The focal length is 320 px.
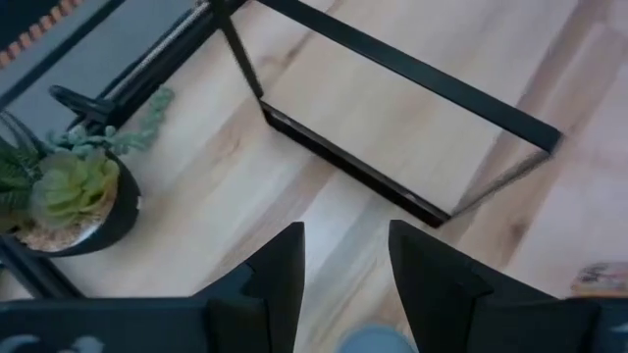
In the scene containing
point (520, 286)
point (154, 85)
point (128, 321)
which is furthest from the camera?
point (154, 85)

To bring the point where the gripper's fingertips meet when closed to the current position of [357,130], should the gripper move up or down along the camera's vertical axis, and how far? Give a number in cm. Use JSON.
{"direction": "up", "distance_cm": 6.3}

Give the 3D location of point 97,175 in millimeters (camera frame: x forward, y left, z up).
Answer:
(254, 177, 5)

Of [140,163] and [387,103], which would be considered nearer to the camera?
[387,103]

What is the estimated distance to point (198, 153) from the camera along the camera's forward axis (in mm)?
336

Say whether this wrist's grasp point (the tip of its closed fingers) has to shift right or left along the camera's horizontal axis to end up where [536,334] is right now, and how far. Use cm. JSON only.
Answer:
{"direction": "right", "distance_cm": 2.1}

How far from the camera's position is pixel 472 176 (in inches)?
10.25

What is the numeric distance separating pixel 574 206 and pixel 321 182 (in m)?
0.23

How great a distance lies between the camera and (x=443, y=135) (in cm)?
26.9

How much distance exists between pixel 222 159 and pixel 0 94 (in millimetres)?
259

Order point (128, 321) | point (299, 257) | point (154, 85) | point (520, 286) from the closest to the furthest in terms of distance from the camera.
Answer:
point (128, 321) < point (520, 286) < point (299, 257) < point (154, 85)

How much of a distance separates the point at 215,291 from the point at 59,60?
44.8 centimetres

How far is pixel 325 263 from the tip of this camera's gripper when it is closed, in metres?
0.19

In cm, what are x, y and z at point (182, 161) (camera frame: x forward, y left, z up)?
(33.5, 14.3, 2.0)

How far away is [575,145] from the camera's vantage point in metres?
0.31

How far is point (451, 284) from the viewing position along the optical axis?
66 millimetres

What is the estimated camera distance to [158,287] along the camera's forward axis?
29.4 centimetres

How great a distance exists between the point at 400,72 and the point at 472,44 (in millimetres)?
199

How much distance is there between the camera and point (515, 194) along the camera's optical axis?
29.6cm

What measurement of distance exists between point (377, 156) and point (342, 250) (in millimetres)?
92

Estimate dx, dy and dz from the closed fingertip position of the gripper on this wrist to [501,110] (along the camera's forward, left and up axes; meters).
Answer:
(0.021, -0.066, 0.048)

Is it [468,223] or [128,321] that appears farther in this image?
[468,223]

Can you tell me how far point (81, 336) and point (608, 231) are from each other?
0.38 meters

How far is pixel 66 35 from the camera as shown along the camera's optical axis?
14.92 inches

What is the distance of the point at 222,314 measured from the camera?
1.54 inches

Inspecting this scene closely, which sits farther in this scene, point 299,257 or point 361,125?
point 361,125

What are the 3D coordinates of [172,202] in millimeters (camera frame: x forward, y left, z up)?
(321, 147, -22)
